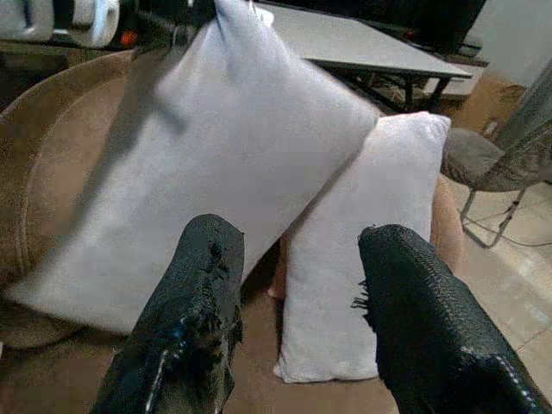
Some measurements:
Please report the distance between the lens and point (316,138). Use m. 0.417 meters.
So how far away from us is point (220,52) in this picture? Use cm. 33.8 centimeters.
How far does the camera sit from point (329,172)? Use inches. 17.8 inches.
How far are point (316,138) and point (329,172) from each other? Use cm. 5.5 centimeters.
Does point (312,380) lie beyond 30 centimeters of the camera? Yes.
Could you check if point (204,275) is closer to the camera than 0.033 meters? No.
